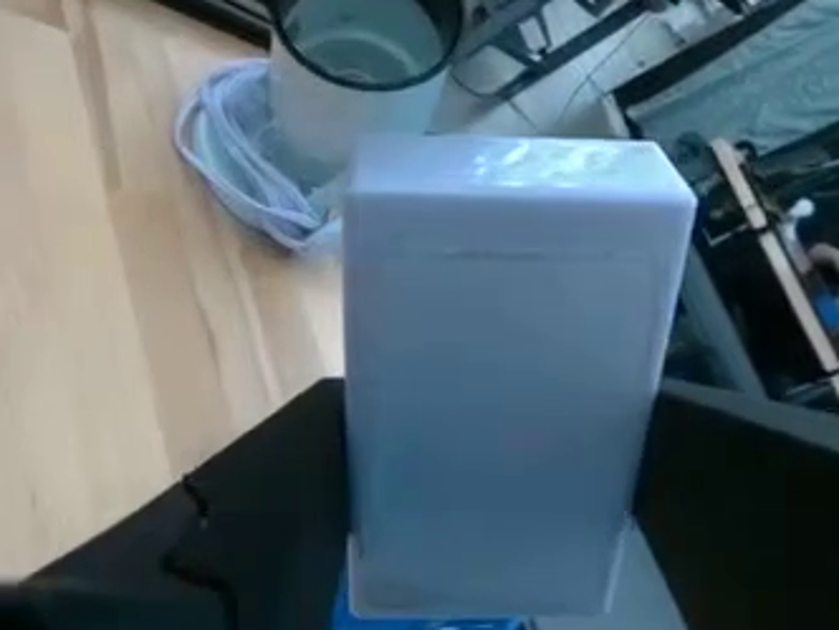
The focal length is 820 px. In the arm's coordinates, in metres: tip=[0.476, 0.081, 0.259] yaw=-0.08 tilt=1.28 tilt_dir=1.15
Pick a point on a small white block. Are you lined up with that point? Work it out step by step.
Small white block: at (511, 365)
Spot straight below the gripper: left of the image
Offset right in the image ≈ -0.014 m, after correcting for the viewing angle (in raw pixels, the point is right of the landing spot)
Offset up in the image ≈ -0.007 m
Image right, in the arm's axes = (cos(yaw), sin(yaw)) = (cos(-0.08), sin(-0.08)) = (0.997, -0.080)
Image up, in the arm's axes = (-sin(yaw), cos(yaw)) = (0.080, 0.997)
Move = offset right × image right + offset up × image up = -0.014 × (0.997, -0.080) + (-0.007) × (0.080, 0.997) = (-0.015, -0.006) m
Target = tip + move = (0.476, 0.081) + (-0.015, -0.006) = (0.461, 0.075) m
Distance to move = √((-0.015)² + (-0.006)²) = 0.016 m
Lined up (within 0.02 m)? 0.016 < 0.02, so yes
